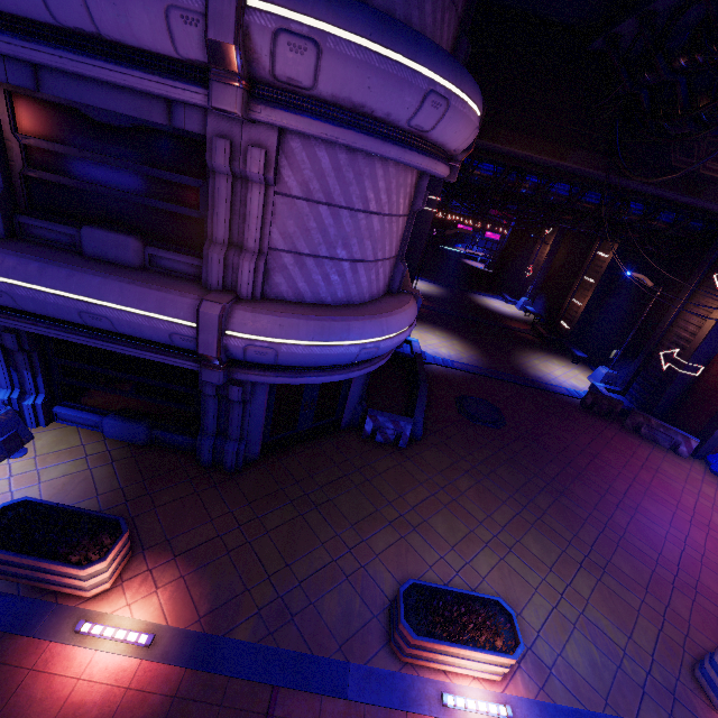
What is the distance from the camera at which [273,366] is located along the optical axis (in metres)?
7.61

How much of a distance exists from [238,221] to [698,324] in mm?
19668

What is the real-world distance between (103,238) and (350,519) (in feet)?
26.4

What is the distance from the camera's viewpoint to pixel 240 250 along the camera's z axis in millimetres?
6852

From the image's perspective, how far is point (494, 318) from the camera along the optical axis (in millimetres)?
27547

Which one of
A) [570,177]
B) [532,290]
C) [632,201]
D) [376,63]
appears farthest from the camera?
[532,290]

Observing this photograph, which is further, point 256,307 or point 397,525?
point 397,525

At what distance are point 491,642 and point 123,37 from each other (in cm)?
1097

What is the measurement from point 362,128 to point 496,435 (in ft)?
36.9

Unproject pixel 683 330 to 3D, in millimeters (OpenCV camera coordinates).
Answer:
(14998, -1321, 16578)

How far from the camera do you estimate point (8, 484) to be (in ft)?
24.9

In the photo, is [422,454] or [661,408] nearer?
[422,454]

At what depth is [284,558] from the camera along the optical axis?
7.54 metres

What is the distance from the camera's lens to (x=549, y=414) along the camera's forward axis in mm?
15836

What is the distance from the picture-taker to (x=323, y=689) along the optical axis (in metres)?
5.79

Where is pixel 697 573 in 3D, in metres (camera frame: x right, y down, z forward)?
(9.18, 5.83, 9.74)

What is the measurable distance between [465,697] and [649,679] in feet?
13.4

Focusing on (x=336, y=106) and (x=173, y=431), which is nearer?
(x=336, y=106)

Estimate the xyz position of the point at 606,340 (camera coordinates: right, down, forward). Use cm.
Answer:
(1531, -115, 2222)

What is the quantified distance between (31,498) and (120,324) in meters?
3.54

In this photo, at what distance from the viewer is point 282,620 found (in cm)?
652

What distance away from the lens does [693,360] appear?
1580 cm

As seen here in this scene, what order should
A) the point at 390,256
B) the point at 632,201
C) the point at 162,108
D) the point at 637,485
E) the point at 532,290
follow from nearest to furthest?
the point at 162,108 < the point at 390,256 < the point at 637,485 < the point at 632,201 < the point at 532,290
